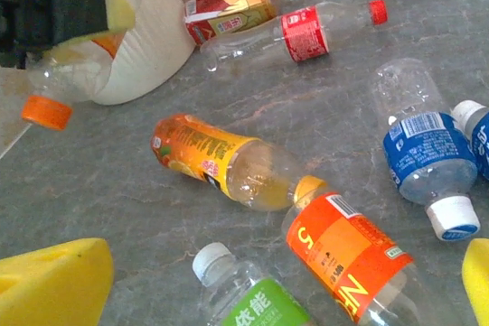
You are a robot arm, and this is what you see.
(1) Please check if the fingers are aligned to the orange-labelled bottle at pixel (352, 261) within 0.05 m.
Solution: no
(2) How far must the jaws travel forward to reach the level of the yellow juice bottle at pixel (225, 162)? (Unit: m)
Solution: 0.205 m in the pointing direction.
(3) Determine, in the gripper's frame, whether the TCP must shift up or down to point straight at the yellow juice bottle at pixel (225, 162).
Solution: It's down in the gripper's frame.
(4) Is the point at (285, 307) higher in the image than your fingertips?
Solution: No.
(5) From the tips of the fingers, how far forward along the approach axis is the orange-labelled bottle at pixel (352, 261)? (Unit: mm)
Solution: 98 mm more.
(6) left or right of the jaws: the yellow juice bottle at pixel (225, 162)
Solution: From what I can see, left.
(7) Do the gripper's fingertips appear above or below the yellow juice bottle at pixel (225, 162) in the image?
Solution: In the image, the gripper's fingertips are below the yellow juice bottle at pixel (225, 162).
